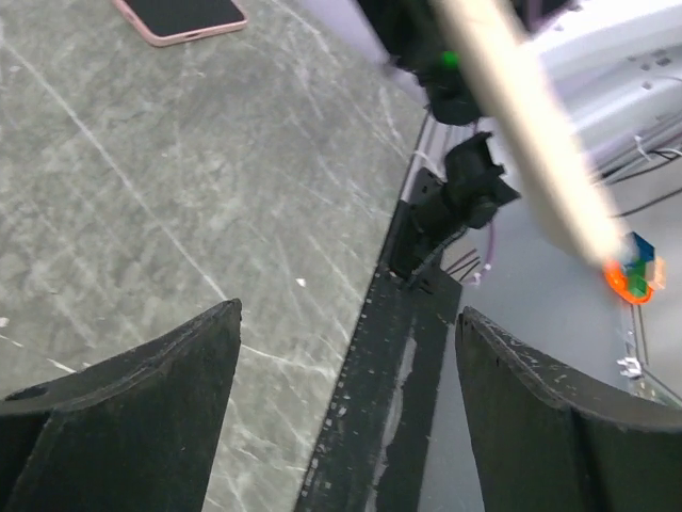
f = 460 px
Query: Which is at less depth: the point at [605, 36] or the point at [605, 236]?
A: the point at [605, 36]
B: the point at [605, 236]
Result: B
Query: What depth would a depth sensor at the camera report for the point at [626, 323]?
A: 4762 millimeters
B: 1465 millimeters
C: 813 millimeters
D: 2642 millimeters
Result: C
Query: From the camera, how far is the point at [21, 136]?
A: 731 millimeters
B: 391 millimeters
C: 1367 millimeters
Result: B
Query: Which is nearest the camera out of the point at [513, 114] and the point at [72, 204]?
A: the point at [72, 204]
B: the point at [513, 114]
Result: B
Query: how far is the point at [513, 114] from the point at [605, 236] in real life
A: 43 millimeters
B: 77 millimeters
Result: A
